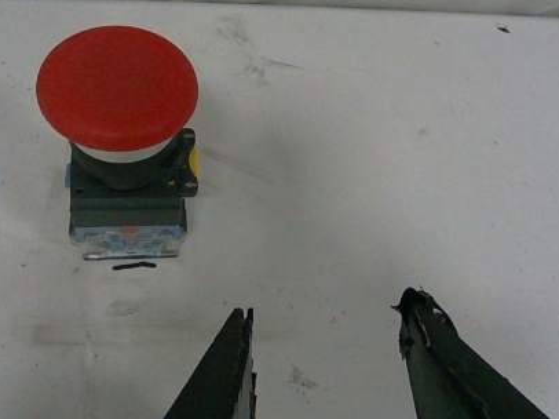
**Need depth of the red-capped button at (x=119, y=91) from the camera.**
~5.1 inches

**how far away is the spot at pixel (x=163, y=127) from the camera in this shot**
~5.1 inches

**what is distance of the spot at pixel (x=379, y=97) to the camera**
~9.7 inches

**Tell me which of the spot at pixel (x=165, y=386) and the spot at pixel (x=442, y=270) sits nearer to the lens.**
the spot at pixel (x=165, y=386)

